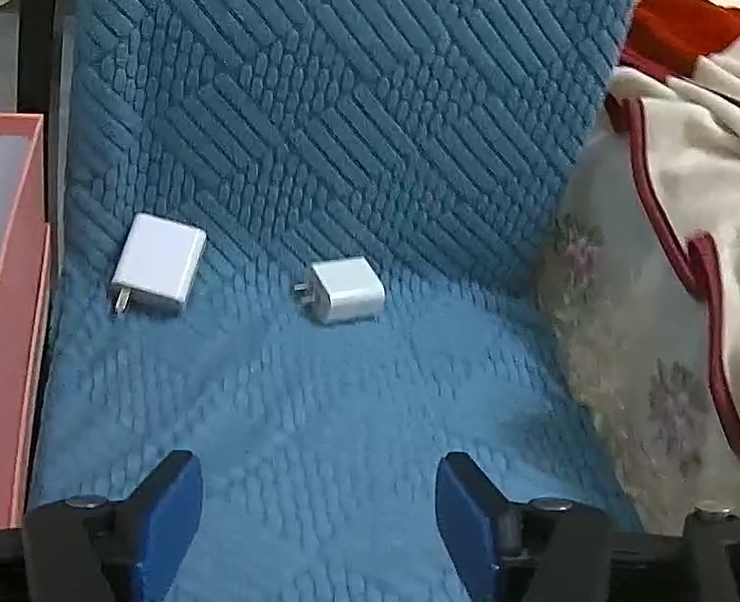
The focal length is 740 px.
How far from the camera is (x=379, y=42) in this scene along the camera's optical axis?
0.453 metres

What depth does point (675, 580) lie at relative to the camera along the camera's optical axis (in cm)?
9.1

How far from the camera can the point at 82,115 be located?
425 mm

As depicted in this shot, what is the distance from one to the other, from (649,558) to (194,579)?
295 mm

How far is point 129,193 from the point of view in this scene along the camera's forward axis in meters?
0.469

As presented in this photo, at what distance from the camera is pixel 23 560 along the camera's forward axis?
0.090 meters

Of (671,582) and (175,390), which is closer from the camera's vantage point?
(671,582)

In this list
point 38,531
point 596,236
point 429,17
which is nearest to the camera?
point 38,531

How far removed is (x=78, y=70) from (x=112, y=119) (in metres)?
0.038

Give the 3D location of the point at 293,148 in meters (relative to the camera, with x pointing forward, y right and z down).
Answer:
(0.485, -0.050, -0.100)

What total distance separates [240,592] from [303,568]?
0.120 feet

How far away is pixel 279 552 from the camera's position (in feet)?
1.207

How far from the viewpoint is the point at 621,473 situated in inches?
18.84

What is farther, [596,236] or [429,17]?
[596,236]

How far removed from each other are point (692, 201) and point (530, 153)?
0.121 m

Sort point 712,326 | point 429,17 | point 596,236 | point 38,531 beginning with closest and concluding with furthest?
point 38,531
point 712,326
point 429,17
point 596,236

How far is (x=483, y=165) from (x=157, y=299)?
9.55 inches

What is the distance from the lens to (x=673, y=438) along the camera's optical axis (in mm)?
435

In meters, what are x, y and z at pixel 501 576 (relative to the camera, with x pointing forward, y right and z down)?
(0.103, 0.019, 0.040)

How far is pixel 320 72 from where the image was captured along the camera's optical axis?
456 mm

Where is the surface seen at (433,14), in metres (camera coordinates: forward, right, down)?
(0.448, 0.041, -0.180)

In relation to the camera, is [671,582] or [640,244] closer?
[671,582]

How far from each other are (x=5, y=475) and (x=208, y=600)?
0.115 metres
